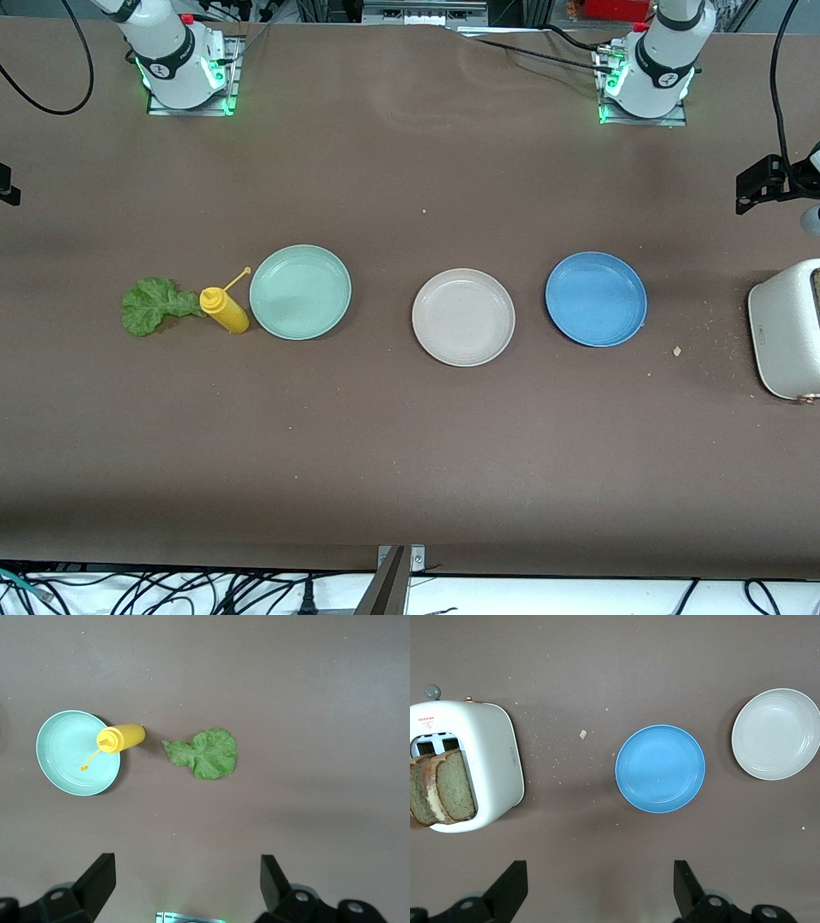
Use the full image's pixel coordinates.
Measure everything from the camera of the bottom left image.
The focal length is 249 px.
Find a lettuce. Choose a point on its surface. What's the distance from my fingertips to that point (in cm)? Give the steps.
Where the fingertips would meet: at (190, 860), depth ≈ 16.4 cm
Lettuce: at (204, 752), depth ≈ 55.6 cm
Ahead = object depth − fingertip depth = 55.6 − 16.4 = 39.2 cm
Right of the fingertips ≈ 0.5 cm
Down from the fingertips ≈ -9.9 cm
Distance = √(ahead² + right² + down²) = √(39.2² + 0.5² + (-9.9)²) = 40.4 cm
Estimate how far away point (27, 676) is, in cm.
55.2
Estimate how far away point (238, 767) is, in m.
0.568
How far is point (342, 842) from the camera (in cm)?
59.2
